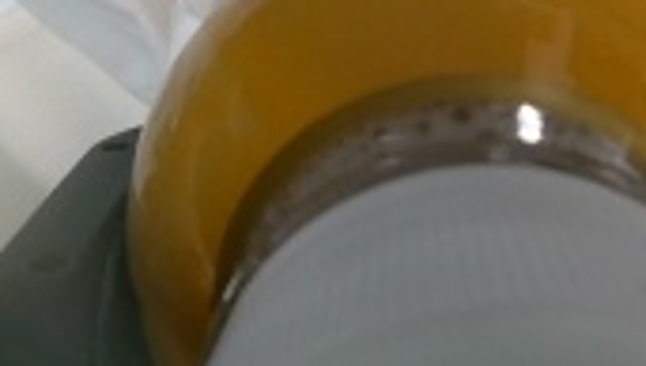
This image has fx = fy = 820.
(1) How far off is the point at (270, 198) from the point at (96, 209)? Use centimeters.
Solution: 2.4 cm.
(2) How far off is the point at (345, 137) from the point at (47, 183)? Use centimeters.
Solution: 27.3 cm.
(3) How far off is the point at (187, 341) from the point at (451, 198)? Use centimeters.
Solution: 3.4 cm.
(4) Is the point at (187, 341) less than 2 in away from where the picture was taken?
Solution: No.
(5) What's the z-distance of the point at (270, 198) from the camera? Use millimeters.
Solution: 76 mm.
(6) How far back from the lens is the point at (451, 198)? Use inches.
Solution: 2.5 in.
